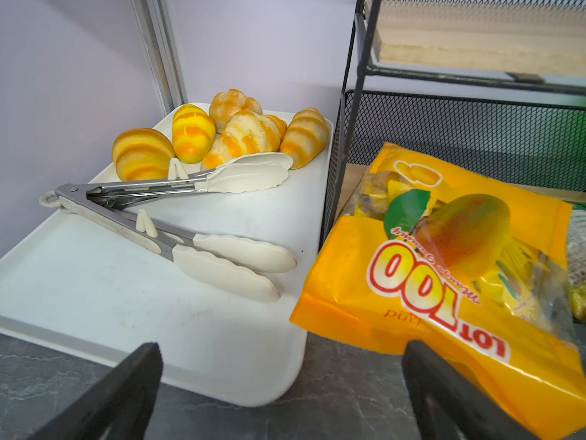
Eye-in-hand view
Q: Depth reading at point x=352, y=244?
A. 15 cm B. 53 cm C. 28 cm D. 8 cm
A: A.
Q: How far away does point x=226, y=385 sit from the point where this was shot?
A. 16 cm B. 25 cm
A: A.
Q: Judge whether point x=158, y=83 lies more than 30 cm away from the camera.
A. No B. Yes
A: B.
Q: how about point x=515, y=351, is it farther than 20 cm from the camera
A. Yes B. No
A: B.
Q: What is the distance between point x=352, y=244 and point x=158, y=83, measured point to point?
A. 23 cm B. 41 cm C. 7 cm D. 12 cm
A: B.
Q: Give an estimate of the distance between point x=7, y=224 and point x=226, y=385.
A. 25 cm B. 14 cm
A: A.
